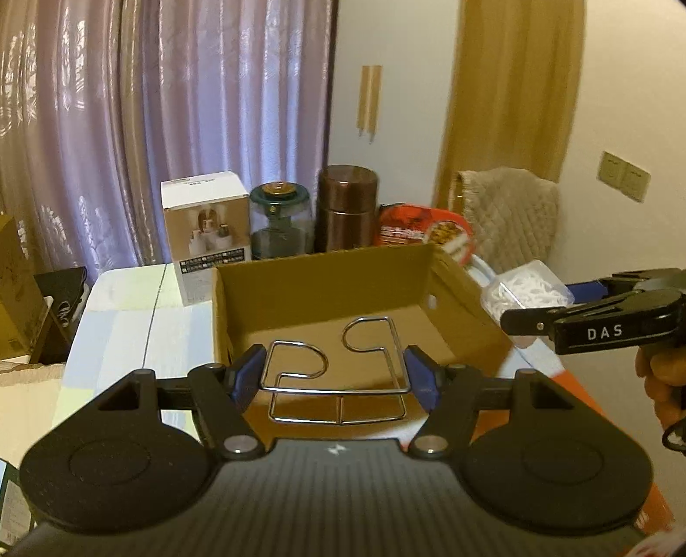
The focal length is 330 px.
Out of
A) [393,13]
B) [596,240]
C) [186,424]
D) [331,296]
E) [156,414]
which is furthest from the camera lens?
[596,240]

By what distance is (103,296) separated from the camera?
486mm

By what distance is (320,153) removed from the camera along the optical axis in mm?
1357

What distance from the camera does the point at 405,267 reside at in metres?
0.49

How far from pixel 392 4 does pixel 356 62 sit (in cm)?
29.5

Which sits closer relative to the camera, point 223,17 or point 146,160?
point 223,17

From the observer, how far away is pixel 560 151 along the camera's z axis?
768 millimetres

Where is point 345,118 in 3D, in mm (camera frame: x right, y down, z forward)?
(11, -596, 1109)

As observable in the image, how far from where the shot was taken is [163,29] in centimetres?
80.3

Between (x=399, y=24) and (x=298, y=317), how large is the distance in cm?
78.7

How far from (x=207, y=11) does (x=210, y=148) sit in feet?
1.96

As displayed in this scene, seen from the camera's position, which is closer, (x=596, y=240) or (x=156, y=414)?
(x=156, y=414)

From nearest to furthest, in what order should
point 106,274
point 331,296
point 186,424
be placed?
point 186,424 → point 331,296 → point 106,274

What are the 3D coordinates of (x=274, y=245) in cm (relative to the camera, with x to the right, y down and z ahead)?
(-11.3, -5.4, 53.0)

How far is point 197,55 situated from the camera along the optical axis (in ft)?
3.14

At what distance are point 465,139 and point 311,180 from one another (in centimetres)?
91.2

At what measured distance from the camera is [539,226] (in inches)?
31.31

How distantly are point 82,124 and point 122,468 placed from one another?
148.3 cm

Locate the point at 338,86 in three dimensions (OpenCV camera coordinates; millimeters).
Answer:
(-13, -747, 1108)

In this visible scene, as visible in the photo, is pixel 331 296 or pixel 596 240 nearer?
pixel 331 296

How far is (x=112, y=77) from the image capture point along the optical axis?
82.6 centimetres

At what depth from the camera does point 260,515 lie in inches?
1.63

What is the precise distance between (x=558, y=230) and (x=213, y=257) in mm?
977
